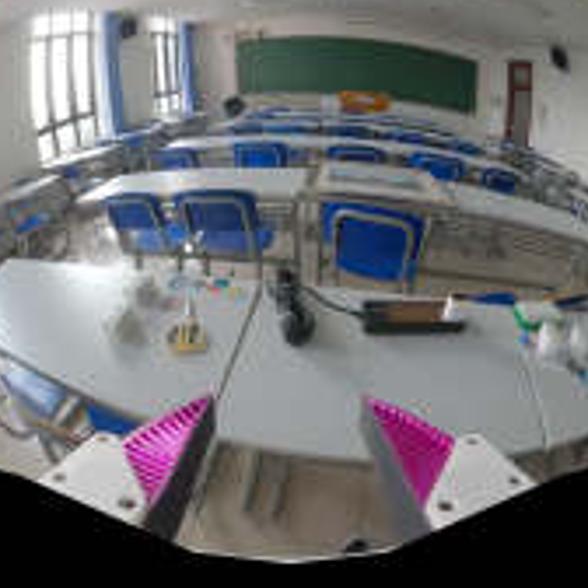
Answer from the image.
Looking at this photo, what's the depth of the spot at pixel column 278, row 120, in m? Round it. Tell me briefly.
3.2 m, roughly.

Hey, which is nearer the camera, the flat grey-brown box seen at column 414, row 316 or the green chalkboard seen at column 341, row 71? Tell me briefly.
The closer one is the flat grey-brown box.

Tell me the distance from the camera to the long white desk seen at column 250, row 376. (Unit: m) Round it. Tell me briefly.
The depth is 0.5 m.

